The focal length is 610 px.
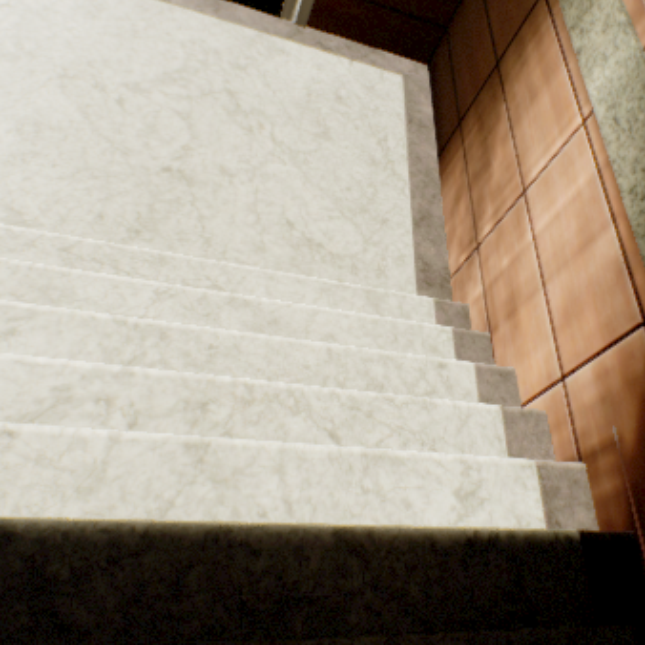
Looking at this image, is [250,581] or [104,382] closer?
[250,581]

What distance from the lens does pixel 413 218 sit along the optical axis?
3.76 m

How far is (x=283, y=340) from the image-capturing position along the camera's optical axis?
253cm

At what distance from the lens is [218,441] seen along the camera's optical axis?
1.93m

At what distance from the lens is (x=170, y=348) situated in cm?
240

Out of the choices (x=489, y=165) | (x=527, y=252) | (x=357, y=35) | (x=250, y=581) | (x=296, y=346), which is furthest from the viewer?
(x=357, y=35)

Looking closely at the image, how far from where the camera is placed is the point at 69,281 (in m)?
2.61

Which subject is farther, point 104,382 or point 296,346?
point 296,346

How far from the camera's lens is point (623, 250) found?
2136mm

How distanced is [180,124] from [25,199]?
36.5 inches

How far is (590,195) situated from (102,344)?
197 centimetres

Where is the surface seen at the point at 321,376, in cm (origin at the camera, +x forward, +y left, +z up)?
(250, -1, -21)

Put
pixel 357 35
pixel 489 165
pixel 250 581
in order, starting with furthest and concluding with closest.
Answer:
1. pixel 357 35
2. pixel 489 165
3. pixel 250 581

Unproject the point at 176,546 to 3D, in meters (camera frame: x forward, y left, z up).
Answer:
(1.61, 0.33, -0.53)

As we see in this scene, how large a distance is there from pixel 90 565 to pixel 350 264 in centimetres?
221

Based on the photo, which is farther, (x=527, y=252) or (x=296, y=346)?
(x=527, y=252)

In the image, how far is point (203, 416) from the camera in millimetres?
2131

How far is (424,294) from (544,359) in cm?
107

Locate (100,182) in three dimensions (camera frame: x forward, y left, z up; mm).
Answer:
(3270, 1101, 729)

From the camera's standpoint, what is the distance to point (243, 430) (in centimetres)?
214

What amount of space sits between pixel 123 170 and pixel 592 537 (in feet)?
9.16

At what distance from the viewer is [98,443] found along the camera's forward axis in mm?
1843

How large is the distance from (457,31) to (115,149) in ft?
7.96
